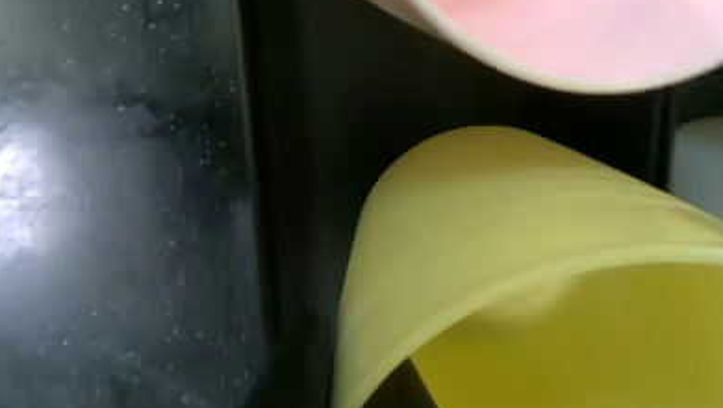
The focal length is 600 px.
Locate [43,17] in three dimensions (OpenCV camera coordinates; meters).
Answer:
(-0.072, -0.042, 0.126)

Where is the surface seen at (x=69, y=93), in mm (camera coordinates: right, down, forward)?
(-68, -26, 133)

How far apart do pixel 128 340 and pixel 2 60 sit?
7.7 centimetres

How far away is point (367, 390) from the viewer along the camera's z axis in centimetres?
7.5

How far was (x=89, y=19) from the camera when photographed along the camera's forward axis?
0.425ft

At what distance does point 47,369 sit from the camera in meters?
0.151

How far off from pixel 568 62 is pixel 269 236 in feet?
0.331

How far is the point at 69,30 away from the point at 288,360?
95 mm

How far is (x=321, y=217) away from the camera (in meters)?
0.162

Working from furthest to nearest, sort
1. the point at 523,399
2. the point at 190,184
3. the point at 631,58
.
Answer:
the point at 190,184 > the point at 523,399 > the point at 631,58

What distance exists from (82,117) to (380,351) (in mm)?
96

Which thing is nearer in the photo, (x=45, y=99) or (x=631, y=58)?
(x=631, y=58)

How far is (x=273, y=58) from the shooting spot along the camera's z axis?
0.478 feet

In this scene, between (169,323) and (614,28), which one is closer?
(614,28)

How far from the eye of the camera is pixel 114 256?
14.8 centimetres

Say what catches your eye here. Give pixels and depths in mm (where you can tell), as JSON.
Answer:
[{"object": "tray wall", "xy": [282, 197], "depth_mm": 157}, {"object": "yellow cup", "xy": [597, 327]}]

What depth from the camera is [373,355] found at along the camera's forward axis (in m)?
0.078

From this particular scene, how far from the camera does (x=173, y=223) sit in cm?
15.0
